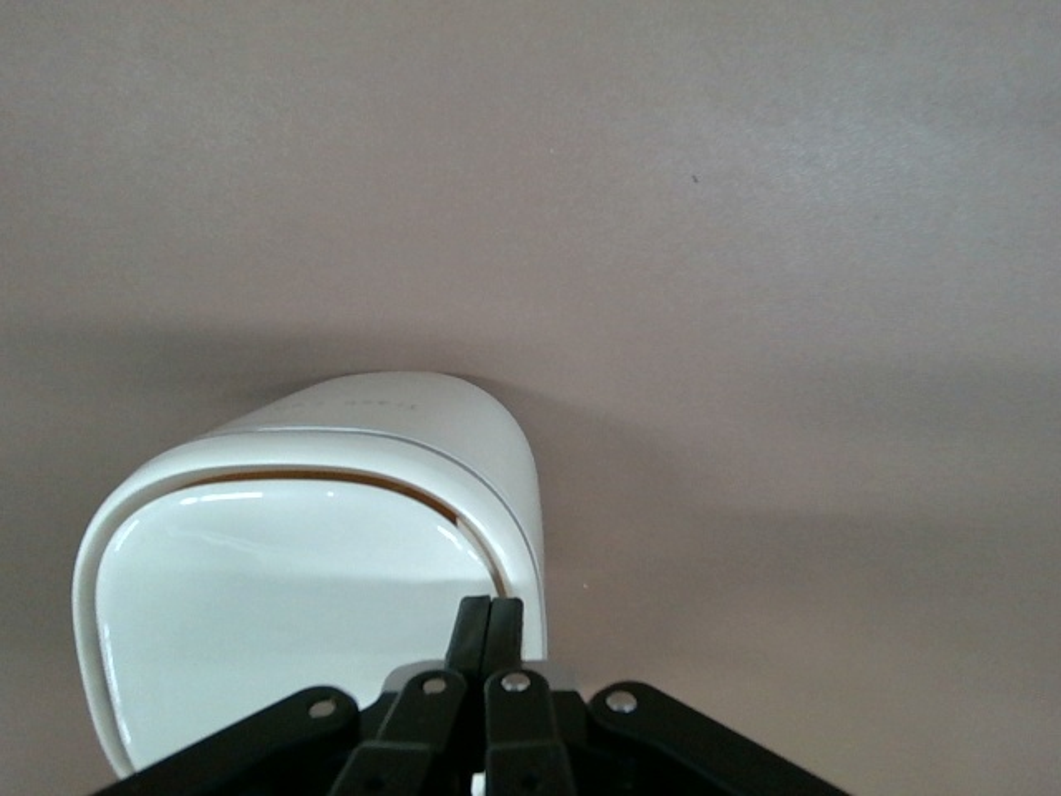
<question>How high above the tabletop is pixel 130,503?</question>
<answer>About 5.2 inches</answer>
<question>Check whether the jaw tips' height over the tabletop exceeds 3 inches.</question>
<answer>Yes</answer>
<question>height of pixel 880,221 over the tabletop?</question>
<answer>About 0.0 inches</answer>
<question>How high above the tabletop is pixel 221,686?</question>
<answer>About 5.4 inches</answer>
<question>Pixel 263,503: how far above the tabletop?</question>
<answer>About 5.4 inches</answer>
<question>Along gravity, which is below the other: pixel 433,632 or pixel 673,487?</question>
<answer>Pixel 673,487</answer>
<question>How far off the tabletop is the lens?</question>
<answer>About 11.3 inches</answer>
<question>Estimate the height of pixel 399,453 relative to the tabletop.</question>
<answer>About 5.0 inches</answer>
